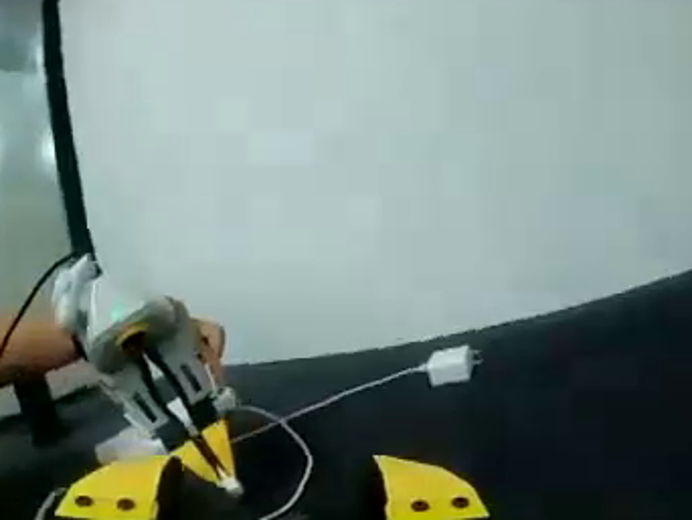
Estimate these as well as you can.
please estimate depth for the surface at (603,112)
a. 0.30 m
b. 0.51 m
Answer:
b. 0.51 m
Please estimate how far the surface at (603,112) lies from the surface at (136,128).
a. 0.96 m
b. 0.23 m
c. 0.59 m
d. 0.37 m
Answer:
a. 0.96 m
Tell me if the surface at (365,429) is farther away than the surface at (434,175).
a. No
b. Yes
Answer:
a. No
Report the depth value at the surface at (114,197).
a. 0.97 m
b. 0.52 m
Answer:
a. 0.97 m
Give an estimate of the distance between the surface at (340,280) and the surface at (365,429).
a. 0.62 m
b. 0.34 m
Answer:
b. 0.34 m
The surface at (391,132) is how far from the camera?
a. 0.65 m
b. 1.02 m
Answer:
a. 0.65 m
